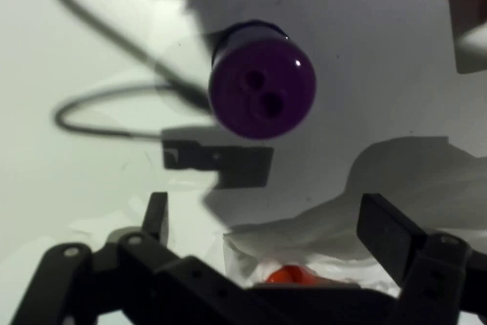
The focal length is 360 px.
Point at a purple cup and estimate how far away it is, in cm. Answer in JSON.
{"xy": [261, 82], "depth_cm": 14.5}
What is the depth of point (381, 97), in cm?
20.5
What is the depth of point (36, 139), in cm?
23.0
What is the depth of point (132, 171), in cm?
23.7
